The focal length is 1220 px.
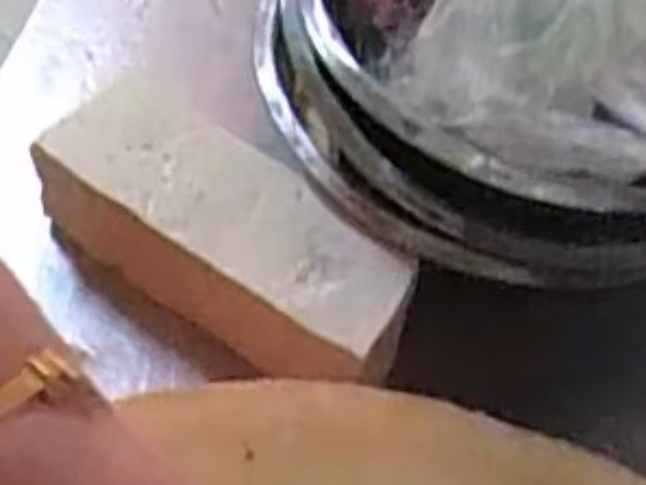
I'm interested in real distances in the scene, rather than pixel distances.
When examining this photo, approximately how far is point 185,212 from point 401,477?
0.127 meters

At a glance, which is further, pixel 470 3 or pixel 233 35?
pixel 233 35

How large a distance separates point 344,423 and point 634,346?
265 mm

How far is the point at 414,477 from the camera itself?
1.230 ft

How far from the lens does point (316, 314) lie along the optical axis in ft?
1.380

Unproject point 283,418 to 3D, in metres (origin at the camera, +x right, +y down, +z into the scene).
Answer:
(-0.012, 0.055, 0.380)

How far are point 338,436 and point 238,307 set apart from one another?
0.226 ft

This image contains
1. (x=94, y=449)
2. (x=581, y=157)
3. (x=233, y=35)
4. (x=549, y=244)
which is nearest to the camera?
(x=94, y=449)

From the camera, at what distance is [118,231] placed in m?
0.446

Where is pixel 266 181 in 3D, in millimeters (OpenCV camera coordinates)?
(-21, -23, 453)

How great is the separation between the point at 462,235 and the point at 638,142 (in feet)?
0.259

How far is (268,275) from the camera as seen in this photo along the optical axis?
1.408ft

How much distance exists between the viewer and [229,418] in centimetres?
37.9

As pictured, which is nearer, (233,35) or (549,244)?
(549,244)

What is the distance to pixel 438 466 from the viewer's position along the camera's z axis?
377mm

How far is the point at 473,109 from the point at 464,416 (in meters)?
0.095

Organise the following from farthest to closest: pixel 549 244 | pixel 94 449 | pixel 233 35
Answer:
pixel 233 35, pixel 549 244, pixel 94 449

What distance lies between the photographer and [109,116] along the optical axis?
1.499 feet

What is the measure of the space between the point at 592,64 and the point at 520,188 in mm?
44

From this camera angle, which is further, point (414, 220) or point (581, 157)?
point (414, 220)

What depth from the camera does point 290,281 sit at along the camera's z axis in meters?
0.429

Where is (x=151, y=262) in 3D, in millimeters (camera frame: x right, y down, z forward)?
(-63, 7, 443)

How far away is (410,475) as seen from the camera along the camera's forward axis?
37.5cm
